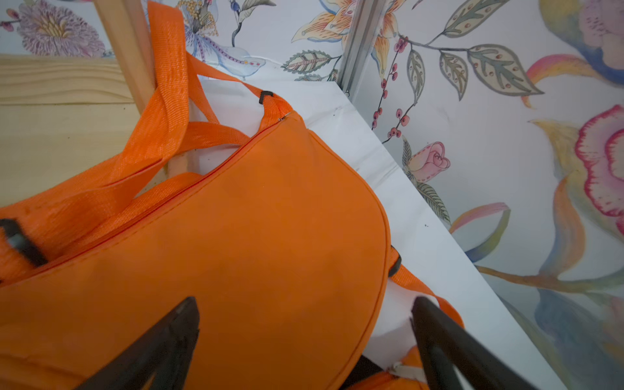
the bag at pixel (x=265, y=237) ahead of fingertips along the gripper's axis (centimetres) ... 7.3
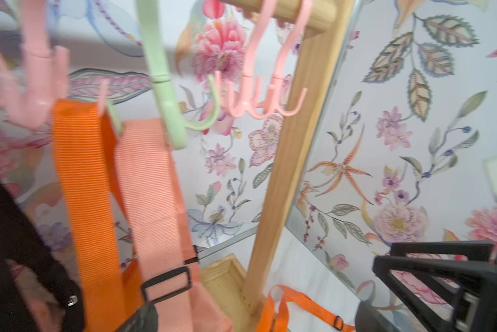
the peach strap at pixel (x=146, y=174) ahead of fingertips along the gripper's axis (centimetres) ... 9.6
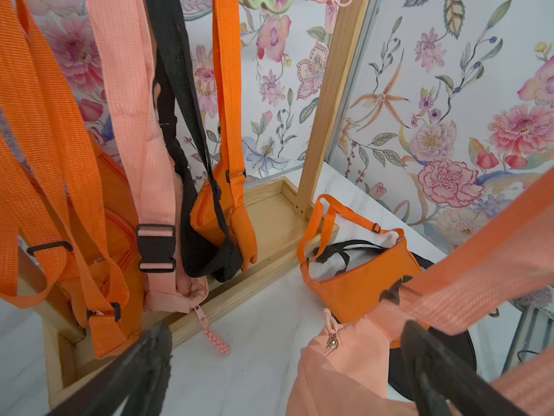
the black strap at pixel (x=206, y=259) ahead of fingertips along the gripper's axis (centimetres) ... 23.9
